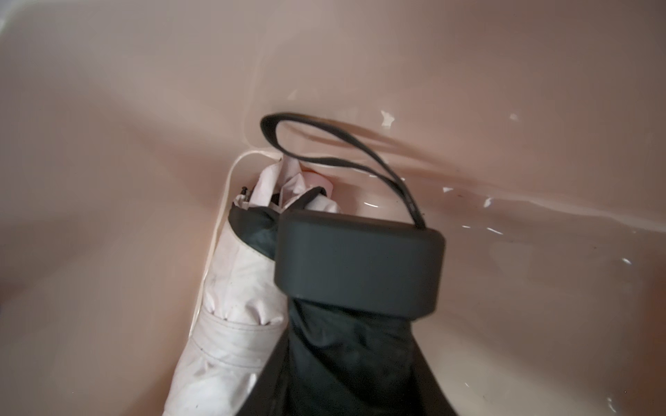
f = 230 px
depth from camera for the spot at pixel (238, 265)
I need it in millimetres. 118mm
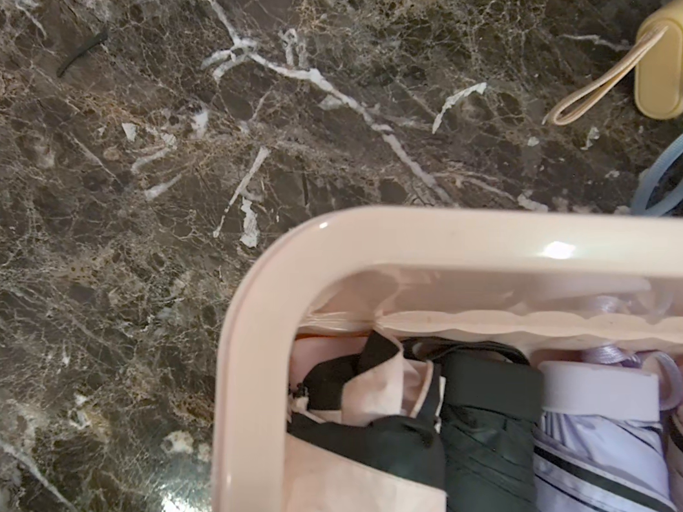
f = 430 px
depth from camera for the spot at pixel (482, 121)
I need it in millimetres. 281mm
